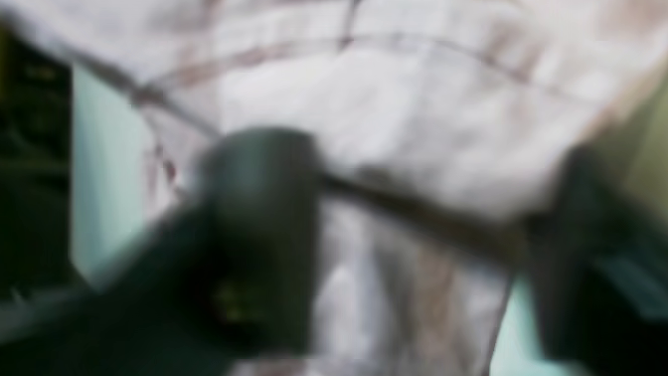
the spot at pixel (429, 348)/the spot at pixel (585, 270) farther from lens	spot at pixel (429, 348)
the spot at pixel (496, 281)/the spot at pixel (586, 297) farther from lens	spot at pixel (496, 281)
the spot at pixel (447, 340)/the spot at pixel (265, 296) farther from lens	spot at pixel (447, 340)
